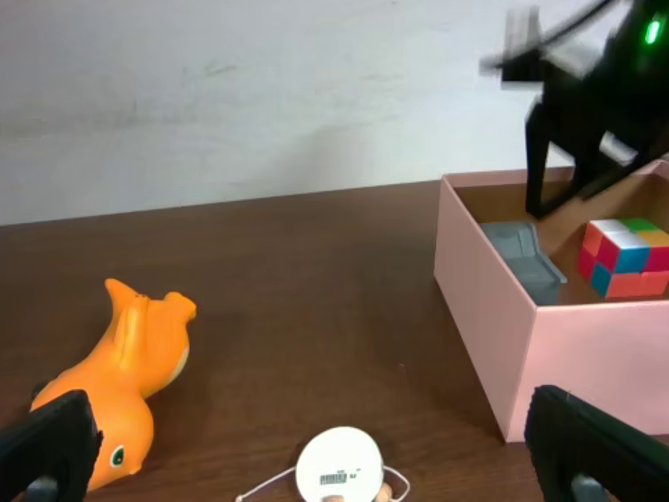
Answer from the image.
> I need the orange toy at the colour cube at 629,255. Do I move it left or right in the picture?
Right
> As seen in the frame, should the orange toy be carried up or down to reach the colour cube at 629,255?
Up
